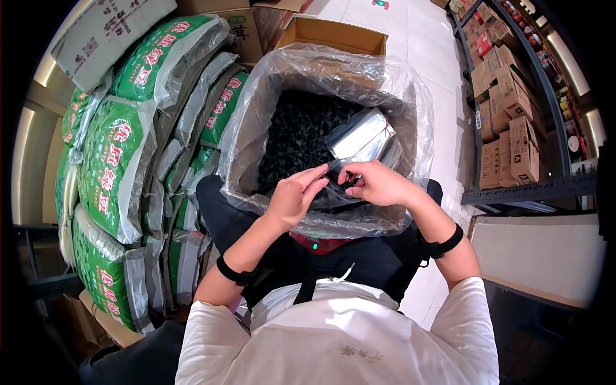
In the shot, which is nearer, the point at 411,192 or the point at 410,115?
the point at 411,192

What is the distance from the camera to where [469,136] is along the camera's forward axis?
106.5 centimetres

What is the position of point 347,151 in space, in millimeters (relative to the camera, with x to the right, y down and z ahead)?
(119, -135, 652)

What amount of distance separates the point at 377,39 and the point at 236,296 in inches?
39.53

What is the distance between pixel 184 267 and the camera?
70.2 cm

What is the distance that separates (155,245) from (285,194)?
1.844 feet

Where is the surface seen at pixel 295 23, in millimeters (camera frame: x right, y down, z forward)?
(-71, -729, 621)

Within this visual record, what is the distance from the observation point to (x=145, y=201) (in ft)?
1.499

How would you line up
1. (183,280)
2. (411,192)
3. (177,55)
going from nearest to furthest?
(411,192) → (177,55) → (183,280)

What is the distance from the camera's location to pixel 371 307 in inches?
11.47

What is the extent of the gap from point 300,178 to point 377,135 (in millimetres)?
426

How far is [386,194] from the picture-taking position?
0.992 ft

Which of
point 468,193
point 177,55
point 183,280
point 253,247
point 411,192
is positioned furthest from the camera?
point 468,193

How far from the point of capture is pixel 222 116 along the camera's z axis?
26.91 inches

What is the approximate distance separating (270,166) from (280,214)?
0.427m

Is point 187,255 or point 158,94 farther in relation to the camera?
point 187,255

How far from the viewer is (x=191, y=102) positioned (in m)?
0.528

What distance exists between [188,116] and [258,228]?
49.4cm

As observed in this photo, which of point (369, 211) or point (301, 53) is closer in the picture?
point (301, 53)

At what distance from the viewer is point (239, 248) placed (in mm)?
319

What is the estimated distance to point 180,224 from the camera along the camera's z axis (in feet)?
2.247

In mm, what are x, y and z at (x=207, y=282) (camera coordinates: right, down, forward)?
(-193, 169, 300)

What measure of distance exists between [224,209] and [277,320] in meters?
0.308
